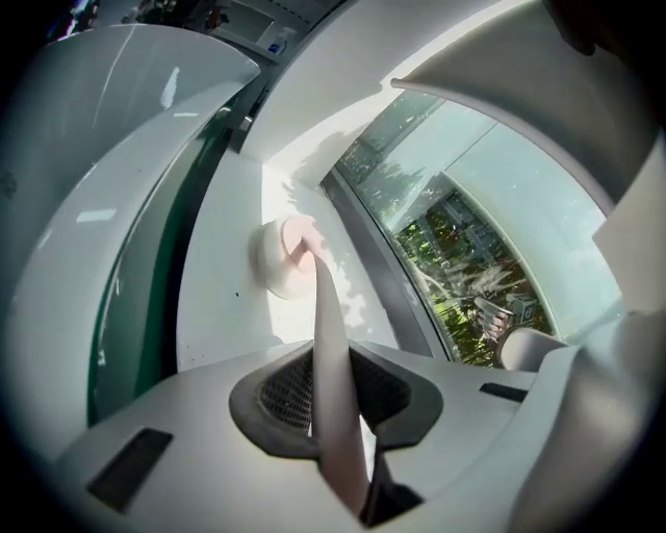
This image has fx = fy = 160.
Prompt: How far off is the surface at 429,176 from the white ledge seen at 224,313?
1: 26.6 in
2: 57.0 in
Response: 1: 26.6 in

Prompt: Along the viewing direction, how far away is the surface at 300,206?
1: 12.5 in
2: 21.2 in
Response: 1: 12.5 in

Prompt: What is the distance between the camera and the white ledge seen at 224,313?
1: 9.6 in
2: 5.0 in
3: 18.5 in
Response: 2: 5.0 in

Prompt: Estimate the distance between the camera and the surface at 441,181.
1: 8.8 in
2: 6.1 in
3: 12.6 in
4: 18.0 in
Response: 4: 18.0 in

